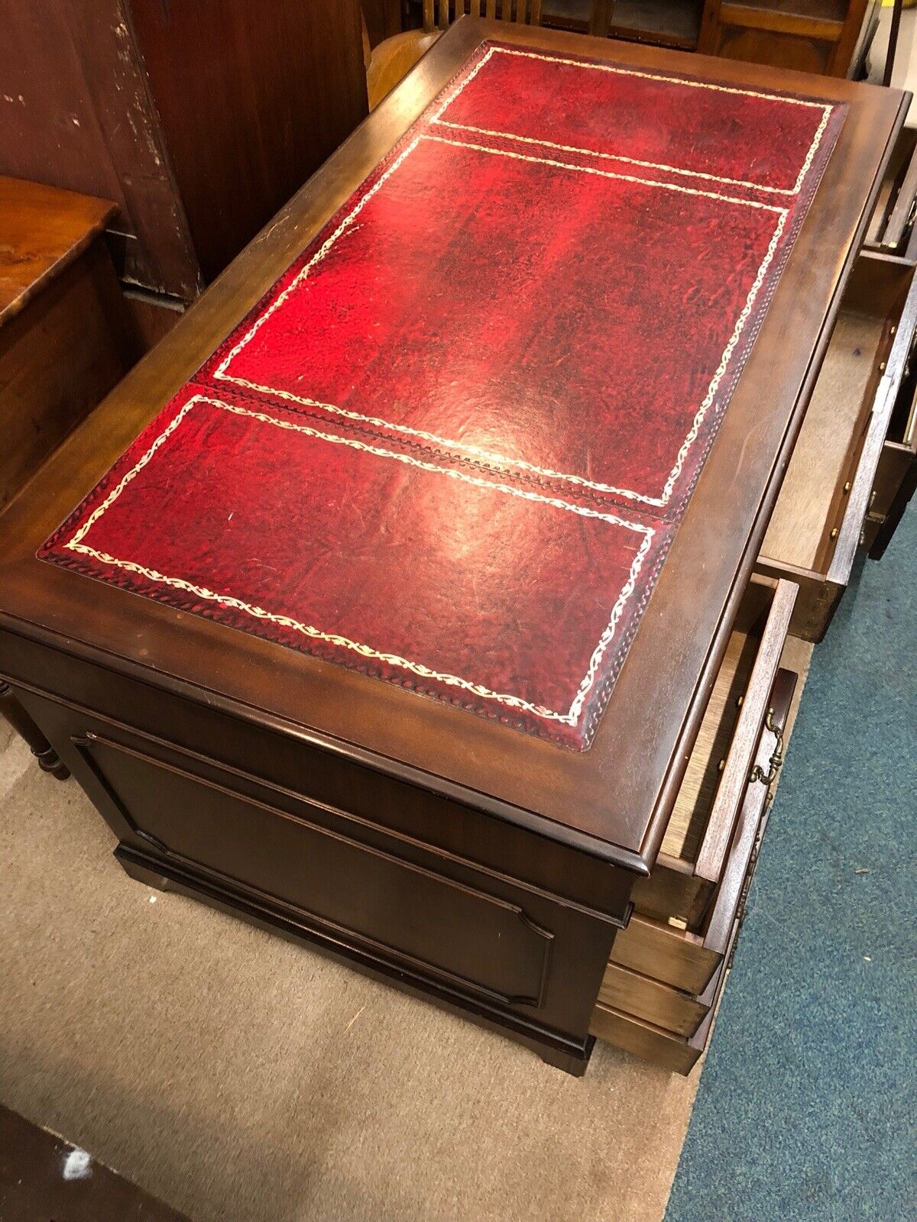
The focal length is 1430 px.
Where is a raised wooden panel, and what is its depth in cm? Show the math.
Pixel: (328, 875)
Edges: (82, 751), (544, 974)
Apparent size = sqrt((544 - 82)**2 + (974 - 751)**2) = 513 px
True size ~ 59.8 cm
Distance from the camera = focal length * true size / apparent size = 1430 * 59.8 / 513 = 166.7 cm
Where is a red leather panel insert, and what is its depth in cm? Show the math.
Pixel: (480, 392)
Edges: (247, 631), (767, 99)
Apparent size = sqrt((767 - 247)**2 + (631 - 99)**2) = 744 px
True size ~ 83.9 cm
Distance from the camera = focal length * true size / apparent size = 1430 * 83.9 / 744 = 161.3 cm
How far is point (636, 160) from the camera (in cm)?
191.7
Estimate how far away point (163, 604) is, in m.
1.43
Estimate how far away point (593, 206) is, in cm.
184.6
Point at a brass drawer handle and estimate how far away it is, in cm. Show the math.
Pixel: (774, 758)
Edges: (764, 783), (773, 710)
Apparent size = sqrt((773 - 764)**2 + (783 - 710)**2) = 74 px
True size ~ 8.4 cm
Distance from the camera = focal length * true size / apparent size = 1430 * 8.4 / 74 = 162.3 cm
